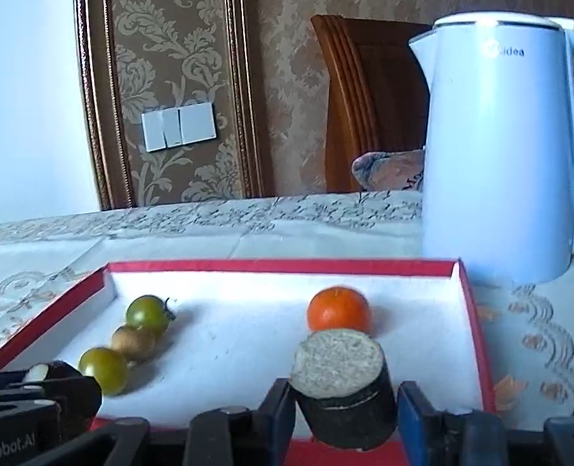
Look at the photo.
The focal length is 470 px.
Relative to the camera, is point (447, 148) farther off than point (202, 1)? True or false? False.
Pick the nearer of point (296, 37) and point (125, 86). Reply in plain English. Pretty sure it's point (125, 86).
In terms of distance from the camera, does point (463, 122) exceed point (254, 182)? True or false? False.
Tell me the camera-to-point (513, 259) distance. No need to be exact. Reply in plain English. Estimated at 38 cm.
